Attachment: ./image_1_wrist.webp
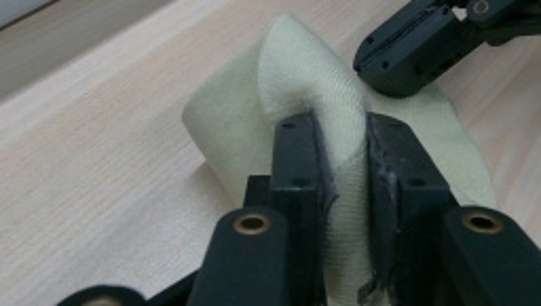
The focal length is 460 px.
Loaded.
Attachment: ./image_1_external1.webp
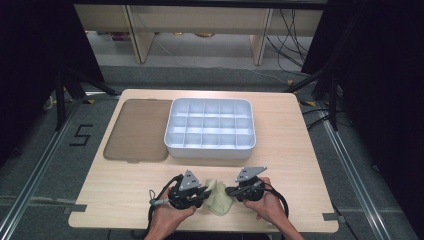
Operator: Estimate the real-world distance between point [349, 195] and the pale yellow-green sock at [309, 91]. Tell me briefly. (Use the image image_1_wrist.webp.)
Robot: About 2.5 centimetres apart.
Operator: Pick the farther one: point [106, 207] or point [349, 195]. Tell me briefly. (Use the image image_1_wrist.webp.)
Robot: My answer is point [106, 207].
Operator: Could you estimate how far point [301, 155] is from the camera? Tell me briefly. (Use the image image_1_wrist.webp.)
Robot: I'd estimate 8.3 centimetres.
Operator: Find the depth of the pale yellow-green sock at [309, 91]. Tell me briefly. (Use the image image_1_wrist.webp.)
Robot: 10.3 centimetres, roughly.
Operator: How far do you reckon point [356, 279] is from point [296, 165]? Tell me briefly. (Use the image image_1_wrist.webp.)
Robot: About 2.7 centimetres.
